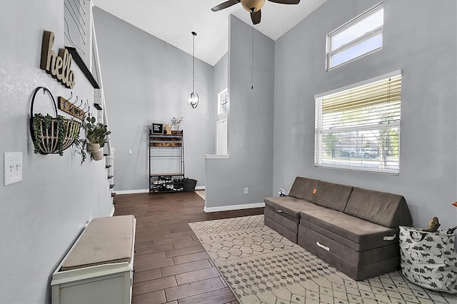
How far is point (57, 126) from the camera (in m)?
1.147
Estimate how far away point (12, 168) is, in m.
0.913
